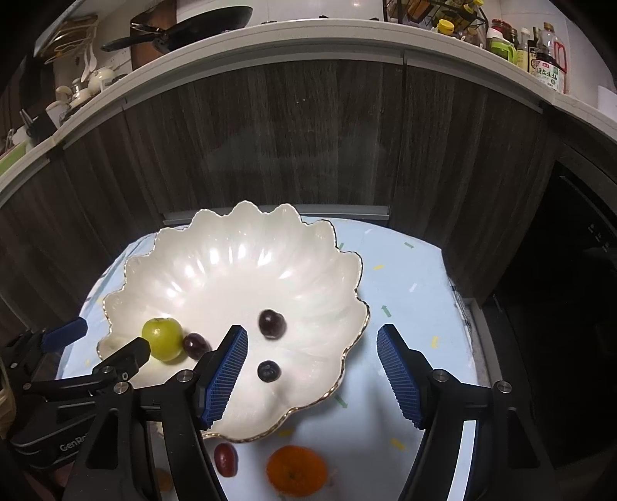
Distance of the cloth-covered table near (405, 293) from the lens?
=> Approx. 26.5 cm
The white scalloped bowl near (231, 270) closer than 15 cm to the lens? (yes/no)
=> No
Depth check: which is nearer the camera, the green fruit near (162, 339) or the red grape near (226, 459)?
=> The red grape
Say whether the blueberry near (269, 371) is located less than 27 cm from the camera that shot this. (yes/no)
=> Yes
